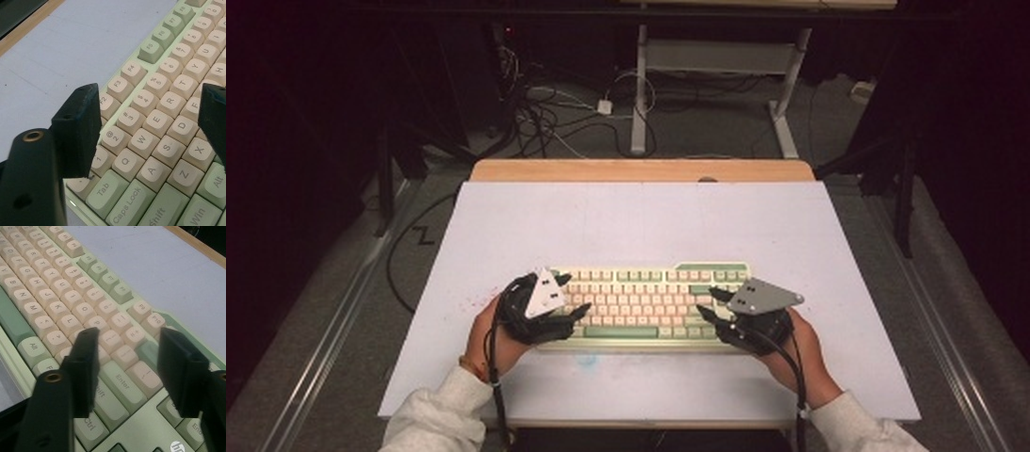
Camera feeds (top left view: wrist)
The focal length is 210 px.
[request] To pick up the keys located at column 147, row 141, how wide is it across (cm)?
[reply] 1.7 cm.
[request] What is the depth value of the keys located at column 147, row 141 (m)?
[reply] 0.144 m.
